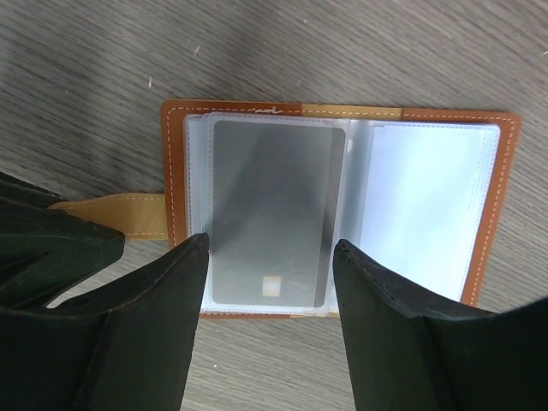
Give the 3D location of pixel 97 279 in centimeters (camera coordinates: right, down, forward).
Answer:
(-8.4, 3.5, 15.7)

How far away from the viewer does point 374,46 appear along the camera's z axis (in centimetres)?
13.8

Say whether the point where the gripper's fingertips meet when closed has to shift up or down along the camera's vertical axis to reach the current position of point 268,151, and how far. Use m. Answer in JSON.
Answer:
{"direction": "up", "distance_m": 0.041}

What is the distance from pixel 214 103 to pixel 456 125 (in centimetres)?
10.7

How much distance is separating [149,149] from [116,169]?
0.017 meters

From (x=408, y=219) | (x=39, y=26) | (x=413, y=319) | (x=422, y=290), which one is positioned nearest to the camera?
(x=413, y=319)

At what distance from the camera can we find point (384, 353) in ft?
0.264

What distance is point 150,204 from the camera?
145 mm

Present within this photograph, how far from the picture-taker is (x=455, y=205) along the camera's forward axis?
0.161m

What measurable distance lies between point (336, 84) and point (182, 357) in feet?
0.396

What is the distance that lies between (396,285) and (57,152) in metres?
0.140

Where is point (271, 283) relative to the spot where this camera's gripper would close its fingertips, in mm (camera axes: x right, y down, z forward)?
(1, 19, 10)

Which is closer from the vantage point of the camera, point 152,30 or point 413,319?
point 413,319

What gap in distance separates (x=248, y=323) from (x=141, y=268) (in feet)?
0.279

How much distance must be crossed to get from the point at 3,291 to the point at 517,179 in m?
0.213

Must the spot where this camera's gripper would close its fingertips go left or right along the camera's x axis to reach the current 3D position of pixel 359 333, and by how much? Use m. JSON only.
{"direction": "right", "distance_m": 0.029}

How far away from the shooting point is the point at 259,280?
15.8cm

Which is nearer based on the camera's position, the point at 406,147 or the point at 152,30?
the point at 152,30

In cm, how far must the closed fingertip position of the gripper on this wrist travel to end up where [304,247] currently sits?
1.7

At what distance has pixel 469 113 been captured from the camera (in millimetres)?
150

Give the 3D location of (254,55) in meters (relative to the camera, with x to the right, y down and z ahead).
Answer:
(-0.008, -0.061, 0.135)

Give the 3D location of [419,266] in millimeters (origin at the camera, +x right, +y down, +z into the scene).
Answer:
(72, 31, 168)

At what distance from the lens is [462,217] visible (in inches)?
6.42

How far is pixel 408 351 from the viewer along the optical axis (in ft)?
0.217

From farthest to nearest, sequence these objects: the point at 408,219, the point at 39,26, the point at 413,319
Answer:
the point at 408,219 → the point at 39,26 → the point at 413,319

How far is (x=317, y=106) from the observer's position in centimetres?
14.2

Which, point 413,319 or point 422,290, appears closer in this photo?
point 413,319
